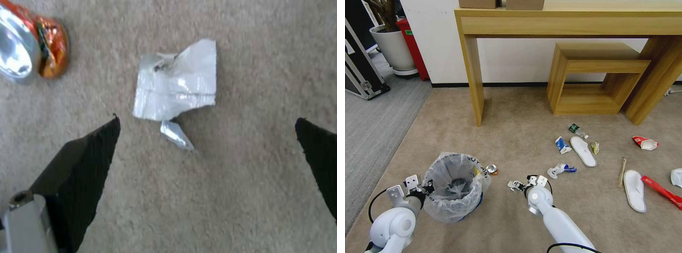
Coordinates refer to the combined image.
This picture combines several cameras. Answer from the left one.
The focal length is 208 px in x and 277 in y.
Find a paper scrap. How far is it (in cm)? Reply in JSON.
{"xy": [176, 85], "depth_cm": 16.4}
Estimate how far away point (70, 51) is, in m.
0.22
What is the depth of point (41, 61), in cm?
21.3
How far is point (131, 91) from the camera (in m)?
0.19
